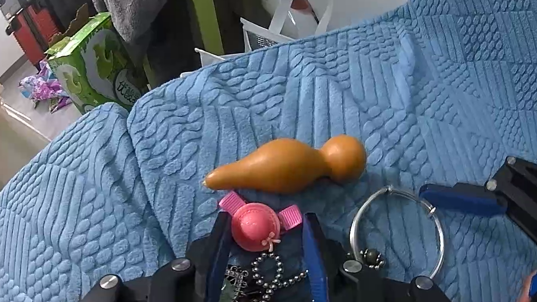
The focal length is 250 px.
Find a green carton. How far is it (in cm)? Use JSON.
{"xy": [93, 66], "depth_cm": 43.3}
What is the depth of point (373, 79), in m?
0.19
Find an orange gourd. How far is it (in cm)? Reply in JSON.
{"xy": [285, 165], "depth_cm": 12.0}
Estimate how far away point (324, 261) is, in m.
0.08
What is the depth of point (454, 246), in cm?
11.6
